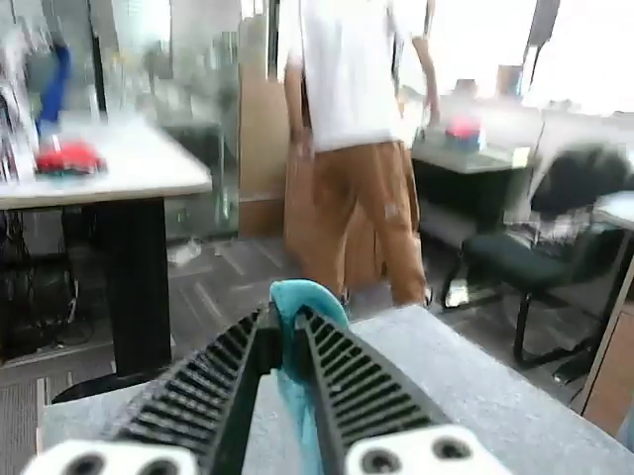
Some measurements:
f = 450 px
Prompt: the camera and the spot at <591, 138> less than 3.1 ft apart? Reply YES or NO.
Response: NO

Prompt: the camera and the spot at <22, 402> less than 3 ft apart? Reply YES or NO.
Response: NO

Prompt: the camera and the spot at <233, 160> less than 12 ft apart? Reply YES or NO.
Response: YES

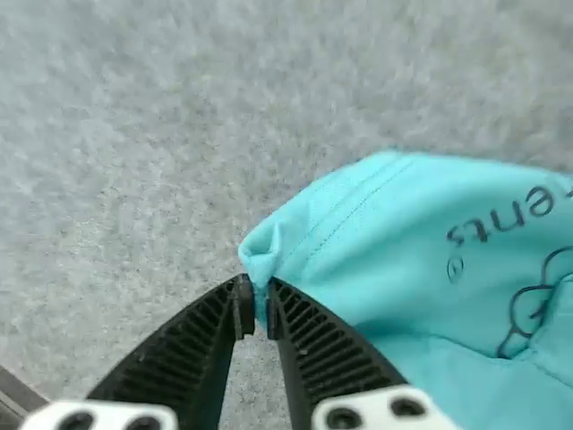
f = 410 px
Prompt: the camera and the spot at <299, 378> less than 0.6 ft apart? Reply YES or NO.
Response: YES

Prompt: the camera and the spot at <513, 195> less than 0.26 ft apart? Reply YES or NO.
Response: NO

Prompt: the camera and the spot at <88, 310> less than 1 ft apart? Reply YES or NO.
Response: YES

